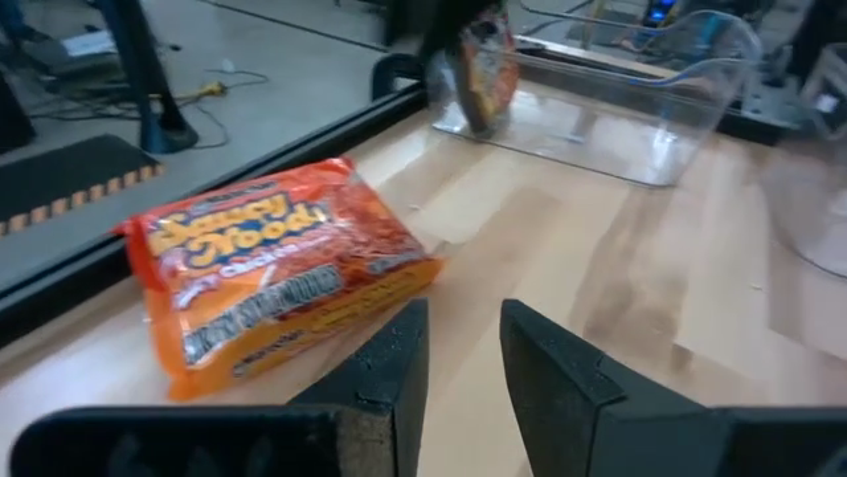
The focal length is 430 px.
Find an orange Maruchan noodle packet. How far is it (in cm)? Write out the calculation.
Position in the image: (274, 259)
Edges: (149, 310), (407, 230)
Size in pixels = sqrt((407 - 149)^2 + (310 - 230)^2) = 270 px
Actual size ≈ 13.6 cm
Distance = focal length * actual size / size in pixels = 430 * 13.6 / 270 = 21.7 cm
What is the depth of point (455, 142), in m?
0.387
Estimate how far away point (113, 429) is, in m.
0.036
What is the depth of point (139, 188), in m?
1.681
